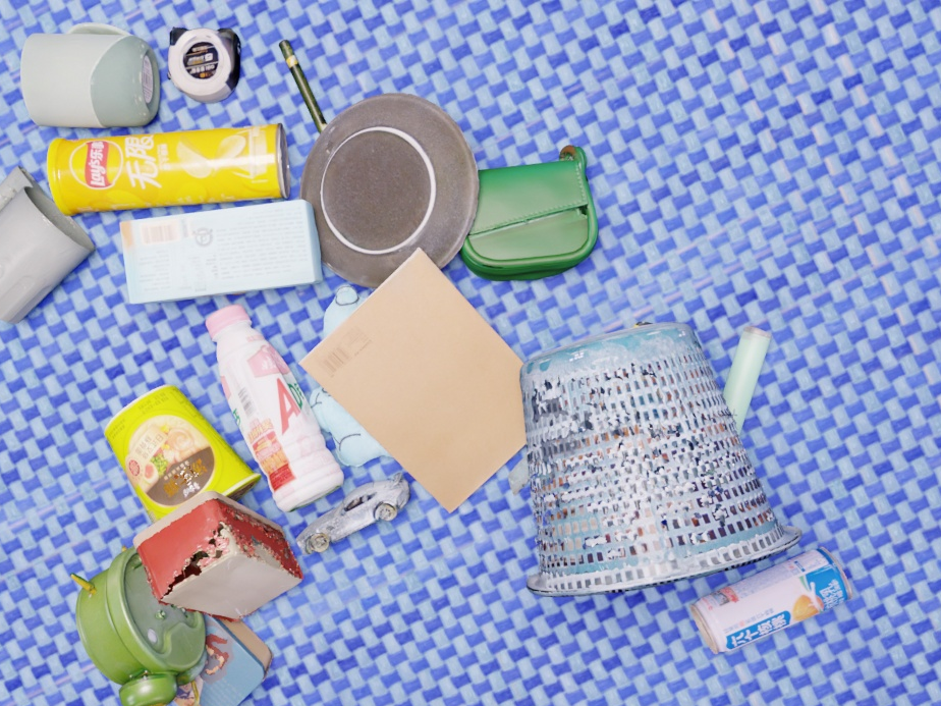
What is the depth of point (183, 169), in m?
0.831
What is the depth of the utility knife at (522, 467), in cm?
89.1
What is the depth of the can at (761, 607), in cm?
87.5
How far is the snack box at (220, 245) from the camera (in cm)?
84.9
